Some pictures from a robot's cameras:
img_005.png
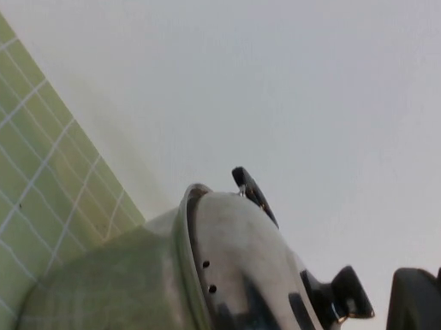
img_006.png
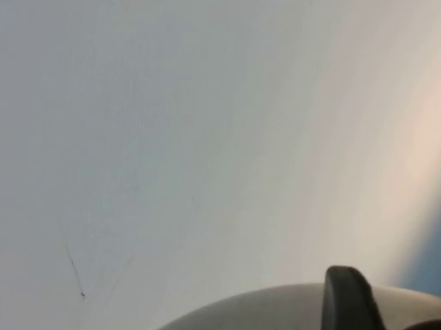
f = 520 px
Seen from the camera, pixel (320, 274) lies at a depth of 81.1 cm.
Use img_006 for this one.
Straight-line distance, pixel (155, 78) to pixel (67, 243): 16.4 cm.
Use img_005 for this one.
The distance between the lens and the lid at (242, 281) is 28.7 cm.
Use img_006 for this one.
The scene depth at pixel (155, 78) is 44.6 cm.
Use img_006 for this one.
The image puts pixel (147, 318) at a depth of 57.0 cm.
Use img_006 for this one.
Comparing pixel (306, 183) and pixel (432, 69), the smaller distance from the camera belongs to pixel (306, 183).
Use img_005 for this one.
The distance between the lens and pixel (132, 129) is 58.8 cm.
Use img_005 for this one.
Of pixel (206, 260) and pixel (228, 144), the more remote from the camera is pixel (228, 144).
